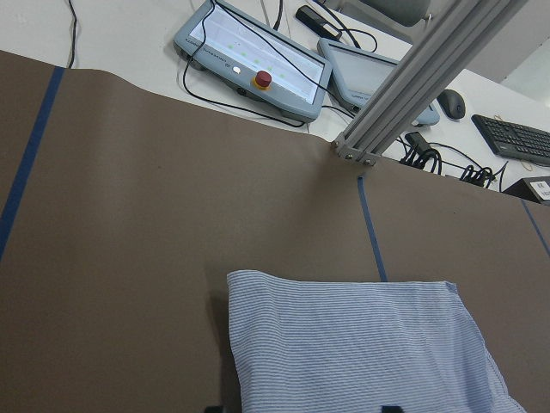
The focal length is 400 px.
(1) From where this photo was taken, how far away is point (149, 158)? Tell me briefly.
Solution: About 434 mm.
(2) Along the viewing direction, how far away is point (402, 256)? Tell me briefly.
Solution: Somewhere near 526 mm.
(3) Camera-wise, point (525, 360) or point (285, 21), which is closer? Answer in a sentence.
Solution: Point (525, 360) is closest.
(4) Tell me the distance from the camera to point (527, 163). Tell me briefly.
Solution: Roughly 1145 mm from the viewpoint.
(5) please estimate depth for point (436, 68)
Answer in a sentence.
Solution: Point (436, 68) sits about 463 mm away.
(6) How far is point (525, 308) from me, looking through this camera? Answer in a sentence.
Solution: Its depth is about 581 mm.
